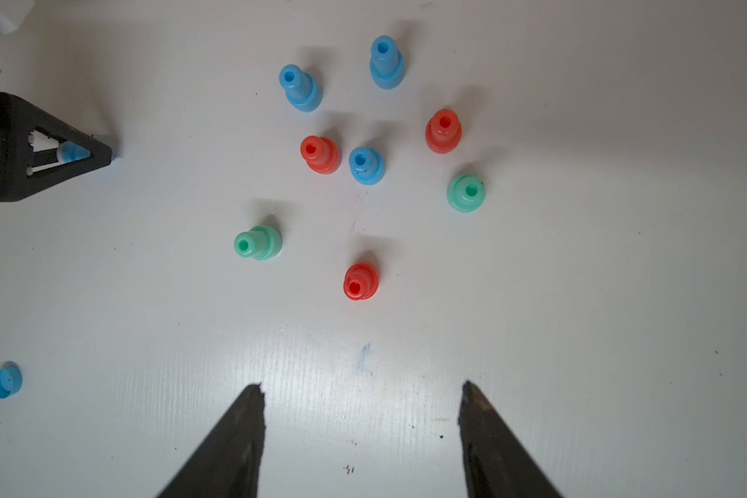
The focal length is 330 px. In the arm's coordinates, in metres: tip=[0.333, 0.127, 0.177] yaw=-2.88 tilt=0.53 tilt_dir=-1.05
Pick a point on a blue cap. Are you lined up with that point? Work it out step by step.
Blue cap: at (8, 377)
Where the gripper would land: (392, 298)
Error right in the image ~ -0.359 m
Error up in the image ~ -0.080 m
Image right, in the arm's axes = (cos(yaw), sin(yaw)) = (cos(-2.88), sin(-2.88)) = (-0.966, -0.259)
Image up, in the arm's axes = (-sin(yaw), cos(yaw)) = (0.259, -0.966)
Move = error right * image right + error up * image up = -0.359 * (-0.966, -0.259) + (-0.080) * (0.259, -0.966) = (0.326, 0.170) m
New position = tip + move = (0.333, 0.127) + (0.326, 0.170) = (0.659, 0.297) m
Length of the move = sqrt(0.326**2 + 0.170**2) = 0.368 m
Lined up (within 0.02 m)? 0.368 >= 0.02, so no
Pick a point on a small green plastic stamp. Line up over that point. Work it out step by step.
Small green plastic stamp: at (258, 244)
Where the gripper would land: (392, 298)
Error right in the image ~ -0.099 m
Error up in the image ~ 0.040 m
Image right, in the arm's axes = (cos(yaw), sin(yaw)) = (cos(-2.88), sin(-2.88)) = (-0.966, -0.259)
Image up, in the arm's axes = (-sin(yaw), cos(yaw)) = (0.259, -0.966)
Move = error right * image right + error up * image up = -0.099 * (-0.966, -0.259) + 0.040 * (0.259, -0.966) = (0.106, -0.013) m
New position = tip + move = (0.333, 0.127) + (0.106, -0.013) = (0.439, 0.114) m
Length of the move = sqrt(0.106**2 + (-0.013)**2) = 0.107 m
Already lined up (within 0.02 m)? 0.107 >= 0.02, so no
